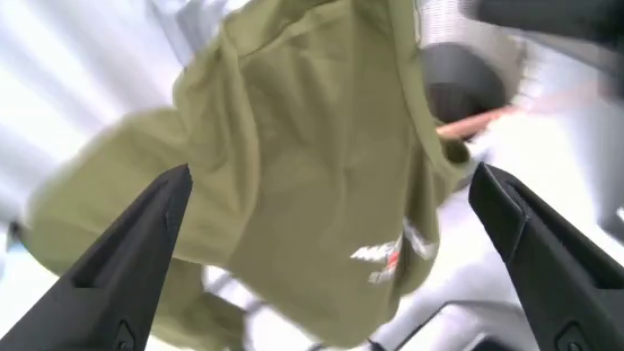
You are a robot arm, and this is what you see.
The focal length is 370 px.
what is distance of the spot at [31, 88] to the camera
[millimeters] I'd estimate 1017mm.
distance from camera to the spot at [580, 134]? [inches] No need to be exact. The depth is 51in.
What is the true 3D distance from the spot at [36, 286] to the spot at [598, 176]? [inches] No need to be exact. roughly 79in
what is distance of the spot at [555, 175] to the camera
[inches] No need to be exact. About 49in from the camera.
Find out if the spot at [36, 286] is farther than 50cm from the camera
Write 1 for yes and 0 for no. 1
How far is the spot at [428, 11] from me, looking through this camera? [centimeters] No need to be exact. It's about 112cm away.
